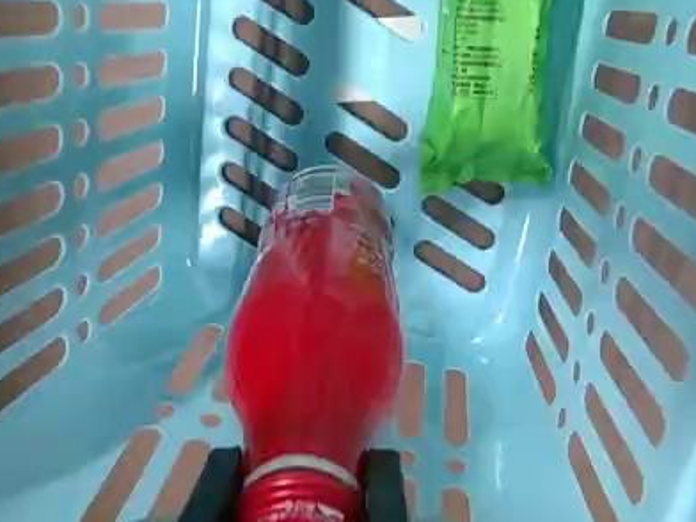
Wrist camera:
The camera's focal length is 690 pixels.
**Question:** Distance of point (13, 490) from the lens? Tell me briefly.
**Answer:** Around 0.216 m.

**Question:** Distance of the cola at (309, 327) from the lens? Tell me briefly.
**Answer:** Around 0.164 m.

**Question:** Distance of the green snack at (506, 23) from the lens? Tell me briefly.
**Answer:** Around 0.248 m.

**Question:** Distance of point (682, 519) from the lens? Tell me briefly.
**Answer:** Around 0.163 m.

**Question:** Distance of point (691, 377) from the lens? Tell me briefly.
**Answer:** Around 0.166 m.

**Question:** Distance of point (512, 419) from the lens? Tell me briefly.
**Answer:** Around 0.276 m.

**Question:** Compared with point (398, 235), is point (521, 510) farther from the camera? Answer yes or no.
**Answer:** no

**Question:** Is the separation between point (134, 98) and the camera under 0.35 m? Answer yes or no.
**Answer:** yes

